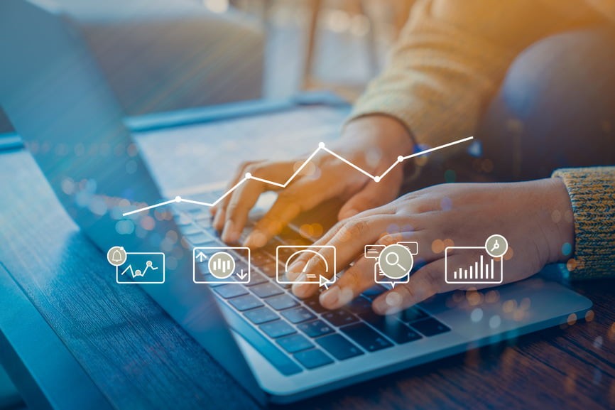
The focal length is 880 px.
What's the depth to the laptop key at 391,327 in mm?
561 mm.
Along the viewing direction, how far away is the laptop keyboard at 297,314 in mm?
572 mm.
Estimate how far the laptop keyboard at 297,314 lies from the laptop key at 391,327 in the physical scene. Give it in mm.
61 mm.
Is it the case that point 357,347 is closer to the camera than point 566,195?
Yep.
